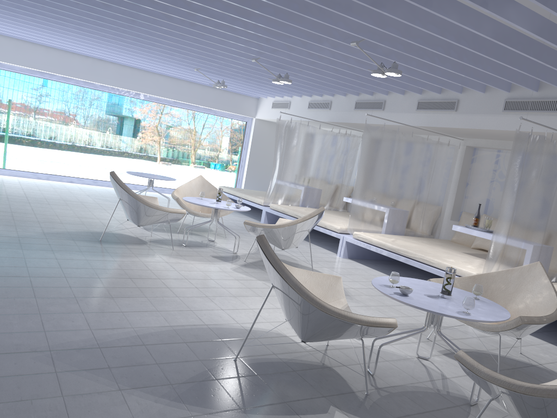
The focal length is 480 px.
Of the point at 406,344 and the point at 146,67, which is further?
the point at 146,67

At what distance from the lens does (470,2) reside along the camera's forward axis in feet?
10.7

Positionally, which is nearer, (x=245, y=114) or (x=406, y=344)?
(x=406, y=344)

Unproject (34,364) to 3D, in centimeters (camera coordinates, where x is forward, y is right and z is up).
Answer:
(236, -120, -76)

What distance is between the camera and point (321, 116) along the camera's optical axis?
9.04 m

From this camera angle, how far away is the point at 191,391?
7.80 feet

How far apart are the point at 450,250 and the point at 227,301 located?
3.64 metres

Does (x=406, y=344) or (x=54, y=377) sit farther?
(x=406, y=344)

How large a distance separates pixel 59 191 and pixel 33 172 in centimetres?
143

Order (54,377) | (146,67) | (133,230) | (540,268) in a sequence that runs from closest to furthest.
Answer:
(54,377) → (540,268) → (133,230) → (146,67)

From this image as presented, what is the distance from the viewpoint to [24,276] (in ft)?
11.8

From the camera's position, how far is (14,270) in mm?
3703

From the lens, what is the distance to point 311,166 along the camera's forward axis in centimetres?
879

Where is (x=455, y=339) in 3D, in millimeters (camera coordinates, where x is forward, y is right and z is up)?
(3916, 1438, -1062)

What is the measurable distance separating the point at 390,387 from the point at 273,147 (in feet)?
30.1

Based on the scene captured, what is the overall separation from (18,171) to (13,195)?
7.56 ft

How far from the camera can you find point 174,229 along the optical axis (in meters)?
6.52

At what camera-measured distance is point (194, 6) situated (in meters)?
4.74

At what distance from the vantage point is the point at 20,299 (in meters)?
3.15

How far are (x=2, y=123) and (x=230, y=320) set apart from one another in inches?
355

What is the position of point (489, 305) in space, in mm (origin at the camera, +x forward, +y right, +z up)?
(2979, 1302, -593)

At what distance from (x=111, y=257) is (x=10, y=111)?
7364mm

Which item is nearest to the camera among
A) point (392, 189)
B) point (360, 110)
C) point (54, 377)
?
point (54, 377)
